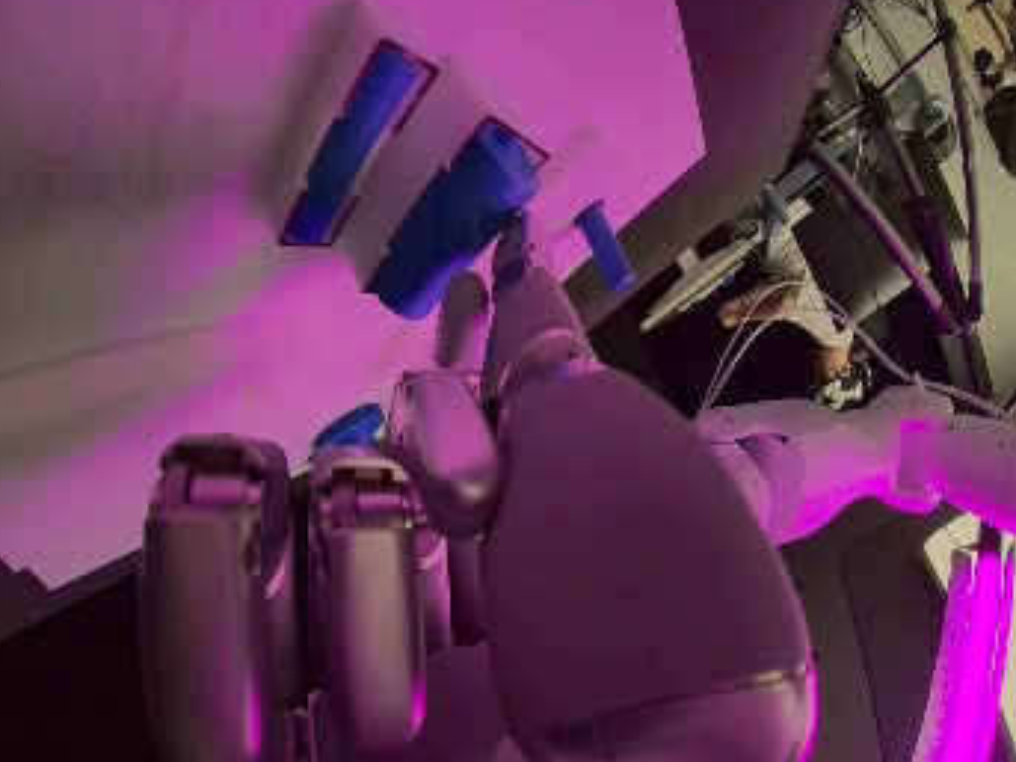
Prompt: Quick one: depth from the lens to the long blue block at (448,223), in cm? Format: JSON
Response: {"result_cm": 11.3}

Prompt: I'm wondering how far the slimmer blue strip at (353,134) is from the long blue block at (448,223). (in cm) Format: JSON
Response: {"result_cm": 3.7}

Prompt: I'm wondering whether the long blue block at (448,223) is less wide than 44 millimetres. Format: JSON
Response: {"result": true}

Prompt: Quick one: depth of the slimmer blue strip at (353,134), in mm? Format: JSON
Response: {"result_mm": 82}

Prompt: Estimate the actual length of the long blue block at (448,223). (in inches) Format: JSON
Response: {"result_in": 2.4}

